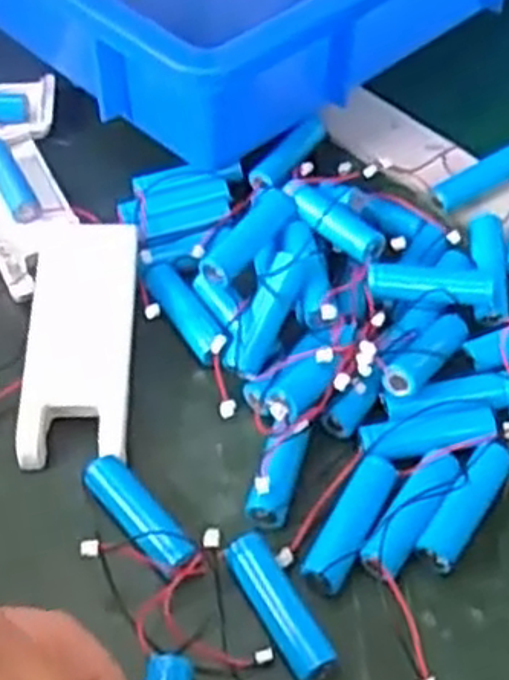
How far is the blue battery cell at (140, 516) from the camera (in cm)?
34.0
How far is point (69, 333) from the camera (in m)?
0.38
